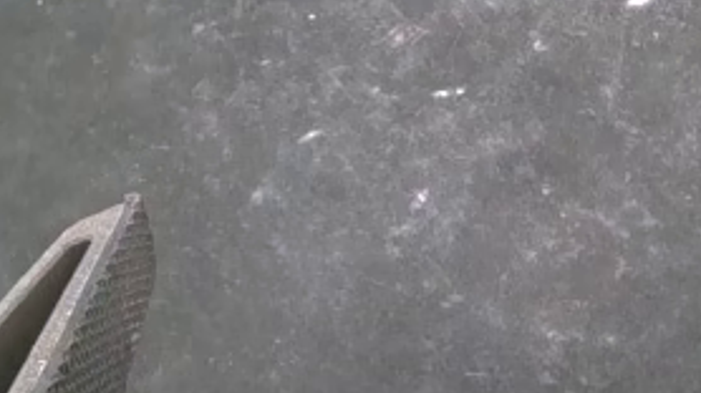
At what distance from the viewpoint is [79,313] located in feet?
0.338

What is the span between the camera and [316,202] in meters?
0.285

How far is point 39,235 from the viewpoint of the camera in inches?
12.30

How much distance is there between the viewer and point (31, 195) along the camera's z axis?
0.322 m

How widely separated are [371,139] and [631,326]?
0.357 ft

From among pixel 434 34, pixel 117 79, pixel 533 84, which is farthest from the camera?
pixel 117 79

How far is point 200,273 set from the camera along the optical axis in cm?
28.6

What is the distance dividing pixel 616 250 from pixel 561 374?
1.67 inches

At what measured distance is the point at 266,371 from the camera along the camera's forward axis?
26.3 centimetres

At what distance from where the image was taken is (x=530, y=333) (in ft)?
0.801

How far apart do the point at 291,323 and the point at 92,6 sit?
0.175 metres

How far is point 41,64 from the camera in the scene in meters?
0.351

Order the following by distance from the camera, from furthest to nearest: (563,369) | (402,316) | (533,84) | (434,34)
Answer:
(434,34) > (533,84) > (402,316) > (563,369)

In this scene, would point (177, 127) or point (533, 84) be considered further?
point (177, 127)

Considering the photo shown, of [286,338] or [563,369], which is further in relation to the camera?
[286,338]

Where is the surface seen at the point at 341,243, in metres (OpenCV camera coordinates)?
(-0.003, 0.016, 0.276)

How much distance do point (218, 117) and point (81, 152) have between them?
57 mm

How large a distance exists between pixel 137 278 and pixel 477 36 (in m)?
0.201

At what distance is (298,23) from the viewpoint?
322 mm

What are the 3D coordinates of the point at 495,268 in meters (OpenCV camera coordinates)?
(0.046, 0.023, 0.256)

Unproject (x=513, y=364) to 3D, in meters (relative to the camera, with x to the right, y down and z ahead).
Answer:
(0.049, 0.051, 0.242)

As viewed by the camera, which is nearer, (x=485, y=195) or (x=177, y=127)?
(x=485, y=195)

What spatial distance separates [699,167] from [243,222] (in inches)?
5.99
